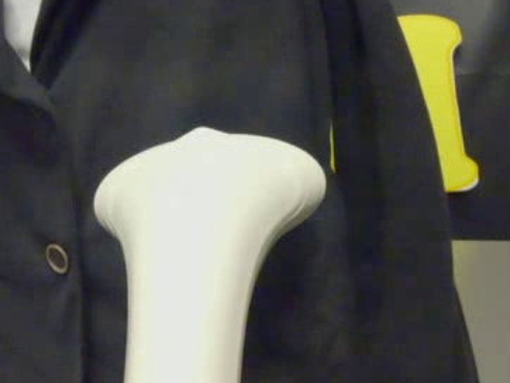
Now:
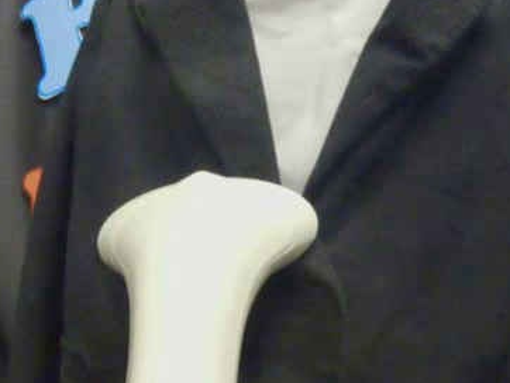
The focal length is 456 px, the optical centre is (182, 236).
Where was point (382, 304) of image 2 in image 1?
[87, 128]
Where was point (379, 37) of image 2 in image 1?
out of view
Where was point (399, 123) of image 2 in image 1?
out of view
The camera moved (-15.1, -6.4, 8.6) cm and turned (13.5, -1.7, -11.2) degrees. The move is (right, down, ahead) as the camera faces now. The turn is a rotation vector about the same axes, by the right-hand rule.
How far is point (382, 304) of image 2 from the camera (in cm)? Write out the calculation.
In image 1: (87, 128)
Lens distortion: too large to triangulate
Depth by eye ≈ 22.3 cm
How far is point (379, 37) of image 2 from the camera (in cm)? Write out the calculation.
In image 1: out of view, so can't triangulate
Depth by eye ≈ 23.0 cm
